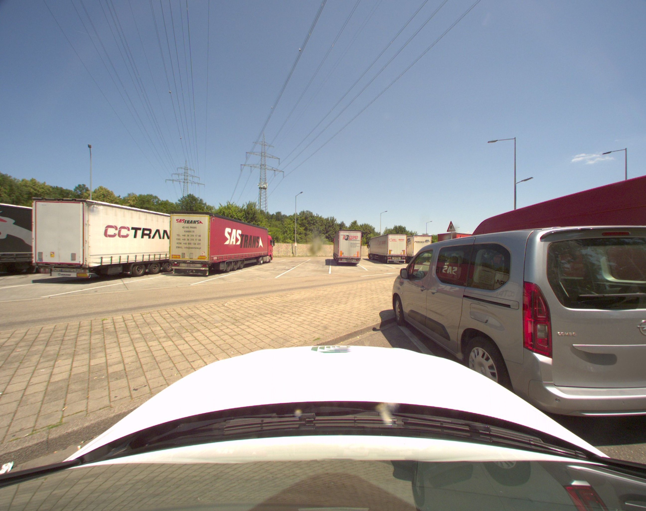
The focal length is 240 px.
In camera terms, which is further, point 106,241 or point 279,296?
point 106,241

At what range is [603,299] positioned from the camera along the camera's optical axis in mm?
2005

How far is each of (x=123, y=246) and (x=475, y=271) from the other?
55.4ft

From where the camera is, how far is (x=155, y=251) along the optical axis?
15842 mm

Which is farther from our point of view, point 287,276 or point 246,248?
point 246,248

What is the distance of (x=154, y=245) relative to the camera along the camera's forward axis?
1581 centimetres

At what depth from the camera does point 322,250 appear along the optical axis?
54.3 metres

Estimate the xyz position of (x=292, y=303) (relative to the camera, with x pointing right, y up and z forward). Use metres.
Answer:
(-0.97, -1.36, 6.76)

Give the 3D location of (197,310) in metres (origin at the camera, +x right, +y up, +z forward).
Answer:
(-3.20, -1.37, 5.95)

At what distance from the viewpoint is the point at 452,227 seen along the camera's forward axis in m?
16.8

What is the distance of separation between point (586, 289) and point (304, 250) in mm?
49199

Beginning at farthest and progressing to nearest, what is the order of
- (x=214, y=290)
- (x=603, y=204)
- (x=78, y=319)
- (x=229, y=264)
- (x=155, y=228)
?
1. (x=229, y=264)
2. (x=155, y=228)
3. (x=214, y=290)
4. (x=78, y=319)
5. (x=603, y=204)

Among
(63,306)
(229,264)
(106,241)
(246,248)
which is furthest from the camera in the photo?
(246,248)

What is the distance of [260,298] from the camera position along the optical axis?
7475mm

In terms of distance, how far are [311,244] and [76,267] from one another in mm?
41881

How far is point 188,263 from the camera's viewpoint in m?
15.2

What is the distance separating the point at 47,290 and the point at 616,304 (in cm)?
1636

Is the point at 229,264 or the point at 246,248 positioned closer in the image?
the point at 229,264

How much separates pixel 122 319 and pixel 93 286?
9.14m

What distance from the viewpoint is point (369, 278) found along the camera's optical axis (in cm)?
1428

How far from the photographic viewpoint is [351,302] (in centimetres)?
701

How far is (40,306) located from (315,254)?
1796 inches

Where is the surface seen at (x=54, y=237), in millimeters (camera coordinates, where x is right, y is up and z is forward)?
(-12947, 778, 11448)
